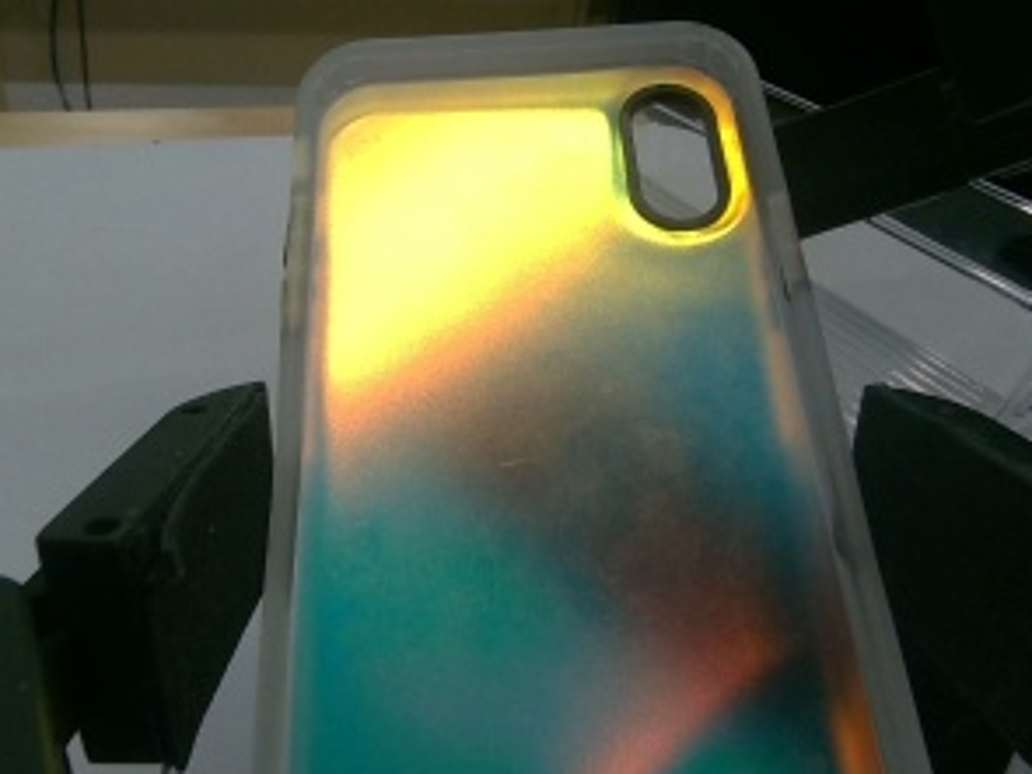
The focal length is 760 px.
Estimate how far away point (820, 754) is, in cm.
7.3
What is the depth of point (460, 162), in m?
0.10
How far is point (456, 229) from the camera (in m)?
0.10
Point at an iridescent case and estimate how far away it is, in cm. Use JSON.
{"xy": [582, 656], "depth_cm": 7.7}
